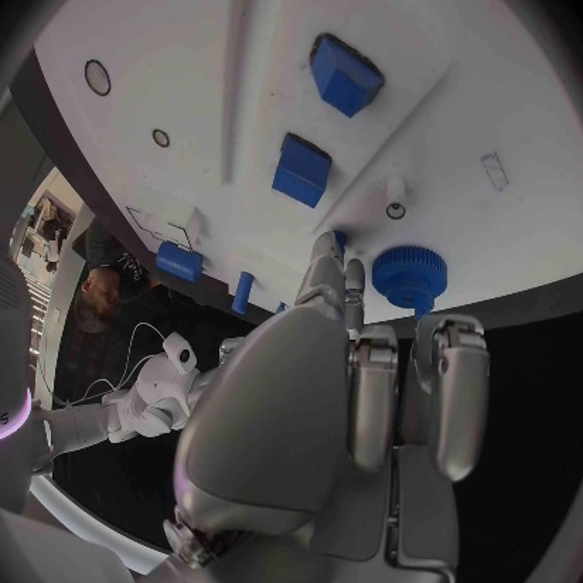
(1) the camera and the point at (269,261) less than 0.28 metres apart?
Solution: Yes
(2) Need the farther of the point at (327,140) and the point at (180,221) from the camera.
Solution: The point at (180,221) is the farther one.
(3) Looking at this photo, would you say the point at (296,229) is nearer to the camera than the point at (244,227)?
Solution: Yes
